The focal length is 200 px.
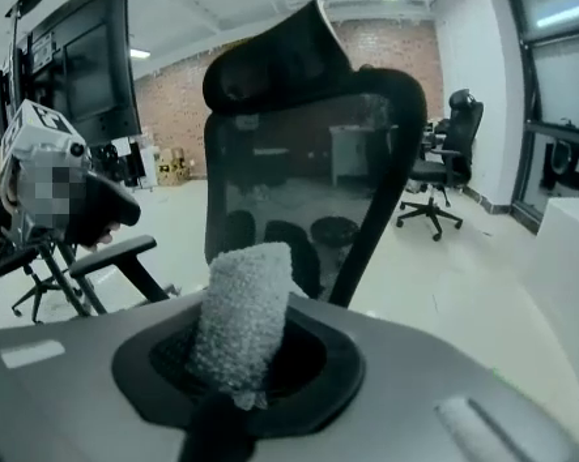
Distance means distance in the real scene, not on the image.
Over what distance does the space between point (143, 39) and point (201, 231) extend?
3.716 metres

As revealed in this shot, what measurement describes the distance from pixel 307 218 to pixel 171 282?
4.404 feet

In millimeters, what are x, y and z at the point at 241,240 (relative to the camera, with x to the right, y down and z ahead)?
(-115, 26, 470)

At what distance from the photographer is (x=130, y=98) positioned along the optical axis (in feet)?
1.350

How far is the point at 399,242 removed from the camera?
1651 millimetres

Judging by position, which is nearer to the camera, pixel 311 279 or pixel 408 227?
pixel 311 279

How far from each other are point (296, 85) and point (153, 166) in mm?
4208

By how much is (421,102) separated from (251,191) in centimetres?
35.1

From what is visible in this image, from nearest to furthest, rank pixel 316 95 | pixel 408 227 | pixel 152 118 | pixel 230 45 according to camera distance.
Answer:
pixel 316 95, pixel 408 227, pixel 230 45, pixel 152 118

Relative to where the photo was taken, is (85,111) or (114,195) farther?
(85,111)

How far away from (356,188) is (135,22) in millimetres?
3987

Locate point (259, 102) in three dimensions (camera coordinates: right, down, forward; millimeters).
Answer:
(-54, -269, 356)

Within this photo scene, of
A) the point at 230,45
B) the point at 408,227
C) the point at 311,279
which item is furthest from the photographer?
the point at 230,45

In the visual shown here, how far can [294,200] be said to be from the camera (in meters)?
0.367

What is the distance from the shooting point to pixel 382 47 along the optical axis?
2182mm

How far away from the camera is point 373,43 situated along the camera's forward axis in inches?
85.34

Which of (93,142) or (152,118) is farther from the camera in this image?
(152,118)

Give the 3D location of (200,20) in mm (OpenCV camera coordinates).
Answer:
(-1138, -3032, 1648)

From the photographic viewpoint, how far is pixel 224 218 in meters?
0.501

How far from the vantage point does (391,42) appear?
211.5cm

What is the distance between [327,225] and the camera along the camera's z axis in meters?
0.332

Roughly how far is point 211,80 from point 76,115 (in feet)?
1.919

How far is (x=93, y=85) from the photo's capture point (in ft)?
1.116
